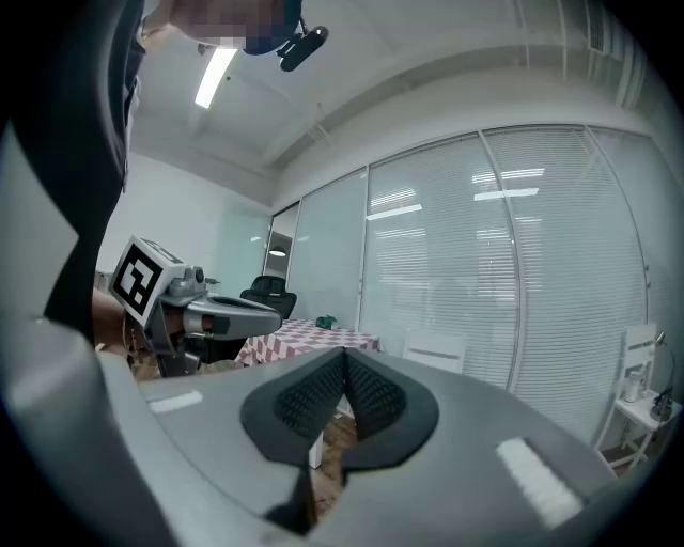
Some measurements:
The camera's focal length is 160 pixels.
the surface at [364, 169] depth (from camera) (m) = 1.6
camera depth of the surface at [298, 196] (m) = 2.4
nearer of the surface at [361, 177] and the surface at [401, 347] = surface at [401, 347]
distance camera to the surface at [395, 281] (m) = 1.1
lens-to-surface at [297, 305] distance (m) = 1.8
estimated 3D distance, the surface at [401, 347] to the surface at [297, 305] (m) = 1.2
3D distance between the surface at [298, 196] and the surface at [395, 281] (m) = 2.1
